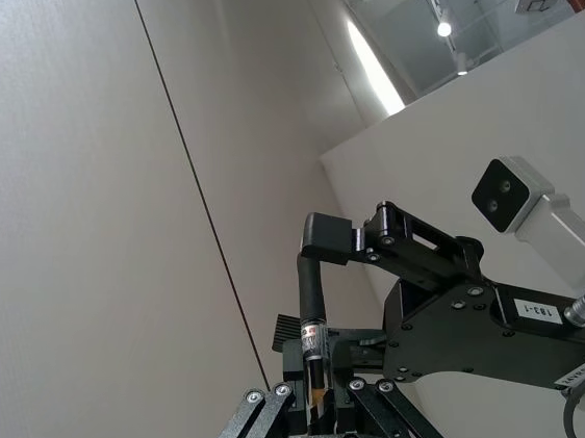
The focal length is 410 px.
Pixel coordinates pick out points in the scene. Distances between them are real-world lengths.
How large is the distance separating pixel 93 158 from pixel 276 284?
0.305 meters

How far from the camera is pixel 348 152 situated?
94.1cm

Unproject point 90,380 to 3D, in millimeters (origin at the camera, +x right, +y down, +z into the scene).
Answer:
(-163, 130, 332)

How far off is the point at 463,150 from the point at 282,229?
16.67 inches

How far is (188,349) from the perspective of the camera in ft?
1.397

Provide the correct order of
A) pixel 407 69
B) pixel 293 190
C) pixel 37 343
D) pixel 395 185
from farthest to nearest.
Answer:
pixel 407 69 → pixel 395 185 → pixel 293 190 → pixel 37 343

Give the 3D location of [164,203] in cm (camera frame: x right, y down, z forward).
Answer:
(-14.6, -1.8, 47.1)

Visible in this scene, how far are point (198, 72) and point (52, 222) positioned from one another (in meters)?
0.391

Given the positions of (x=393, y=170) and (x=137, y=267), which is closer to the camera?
(x=137, y=267)

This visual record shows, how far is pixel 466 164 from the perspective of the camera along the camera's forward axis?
0.821 metres

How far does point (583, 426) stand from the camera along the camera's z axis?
69.8cm

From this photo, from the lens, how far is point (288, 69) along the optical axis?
98.7 cm

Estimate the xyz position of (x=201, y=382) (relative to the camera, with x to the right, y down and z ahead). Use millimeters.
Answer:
(-93, 168, 423)

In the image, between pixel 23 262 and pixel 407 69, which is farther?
pixel 407 69

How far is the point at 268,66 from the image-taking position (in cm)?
89.5

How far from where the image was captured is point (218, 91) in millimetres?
680

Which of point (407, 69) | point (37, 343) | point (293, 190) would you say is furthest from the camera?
point (407, 69)

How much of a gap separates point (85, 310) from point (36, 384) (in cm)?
6.6

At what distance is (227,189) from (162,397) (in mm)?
297

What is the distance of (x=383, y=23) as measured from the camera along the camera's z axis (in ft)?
10.896

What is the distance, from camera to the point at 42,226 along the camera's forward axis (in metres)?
0.342

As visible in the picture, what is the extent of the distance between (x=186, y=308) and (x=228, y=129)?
1.065 feet

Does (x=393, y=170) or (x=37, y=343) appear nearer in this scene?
(x=37, y=343)
